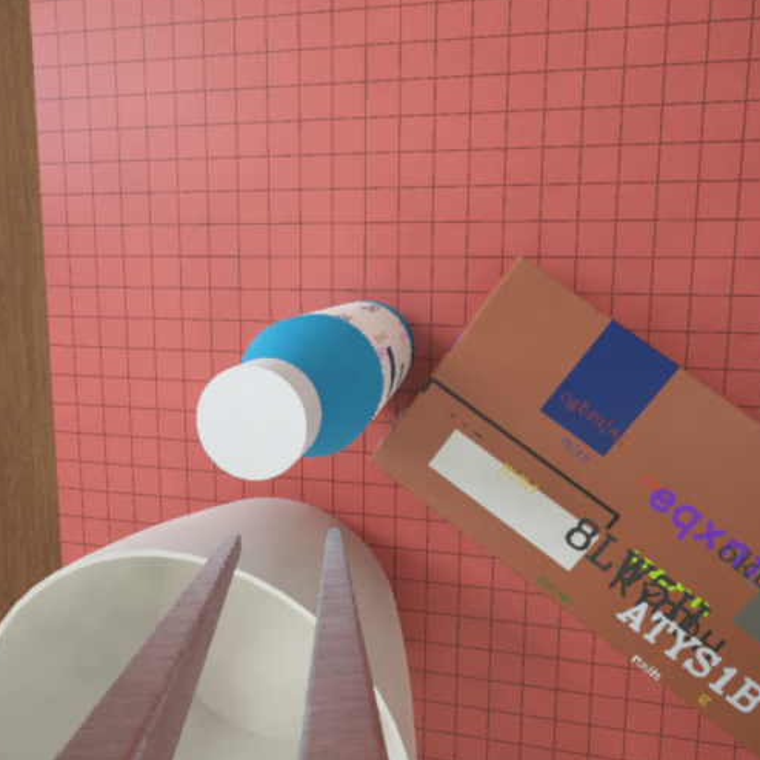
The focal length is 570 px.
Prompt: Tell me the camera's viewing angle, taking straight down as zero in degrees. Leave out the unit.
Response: 15

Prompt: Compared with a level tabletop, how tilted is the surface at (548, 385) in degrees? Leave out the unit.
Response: 0

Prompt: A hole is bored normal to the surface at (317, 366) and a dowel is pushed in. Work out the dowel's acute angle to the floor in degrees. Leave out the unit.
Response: 20

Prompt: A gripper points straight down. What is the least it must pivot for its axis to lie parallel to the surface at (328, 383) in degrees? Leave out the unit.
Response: 20

